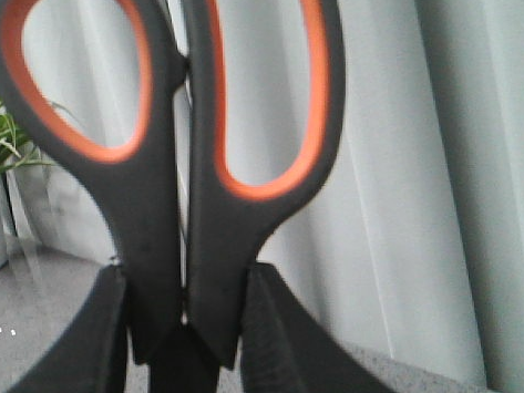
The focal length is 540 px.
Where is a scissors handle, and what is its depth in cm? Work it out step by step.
Location: (234, 215)
Opposite edges: (192, 136), (340, 131)
Size in the image = √((340 − 192)² + (136 − 131)²) = 148 px
Real size ≈ 3.3 cm
Distance = focal length × real size / size in the image = 540 × 3.3 / 148 = 12.0 cm
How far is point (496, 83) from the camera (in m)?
0.352
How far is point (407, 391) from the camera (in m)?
0.426
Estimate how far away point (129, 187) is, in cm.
10.6
